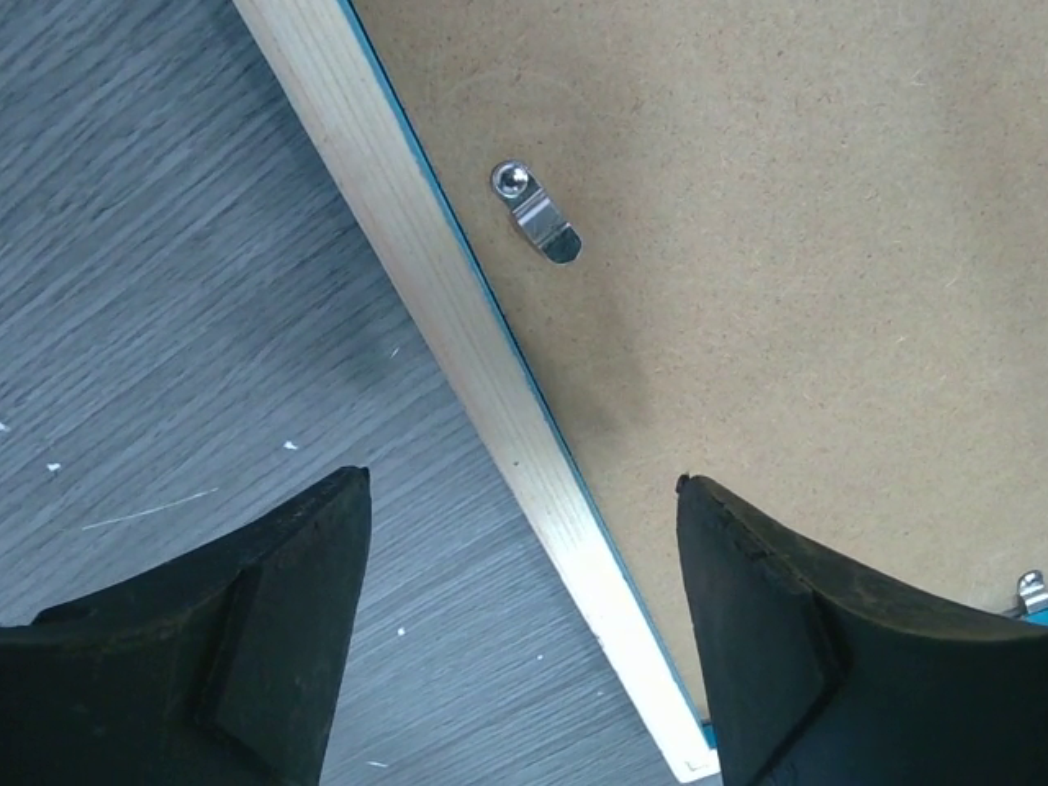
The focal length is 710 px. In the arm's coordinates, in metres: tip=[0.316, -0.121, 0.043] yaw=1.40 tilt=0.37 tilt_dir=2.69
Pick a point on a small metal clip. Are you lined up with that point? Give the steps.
Small metal clip: pixel (546, 228)
Spot straight below the gripper: (517, 456)
Offset right in the image ≈ 0.007 m
Offset up in the image ≈ 0.049 m
Image right, in the arm's axes = (cos(yaw), sin(yaw)) = (cos(1.40), sin(1.40)) = (0.170, 0.985)
Image up, in the arm's axes = (-sin(yaw), cos(yaw)) = (-0.985, 0.170)
Move = offset right × image right + offset up × image up = 0.007 × (0.170, 0.985) + 0.049 × (-0.985, 0.170) = (-0.047, 0.015) m
Target = tip + move = (0.316, -0.121) + (-0.047, 0.015) = (0.269, -0.106) m
Distance to move = √((-0.047)² + 0.015²) = 0.049 m
Lined up (within 0.02 m)? 0.049 ≥ 0.02, so no
